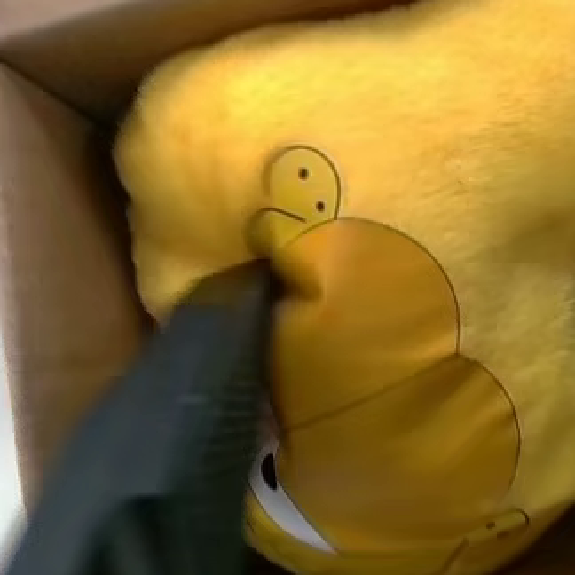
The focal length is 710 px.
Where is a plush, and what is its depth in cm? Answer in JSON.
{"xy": [416, 158], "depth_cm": 8.2}
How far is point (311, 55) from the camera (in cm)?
8.7
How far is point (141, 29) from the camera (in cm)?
8.6
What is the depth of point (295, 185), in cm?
8.5
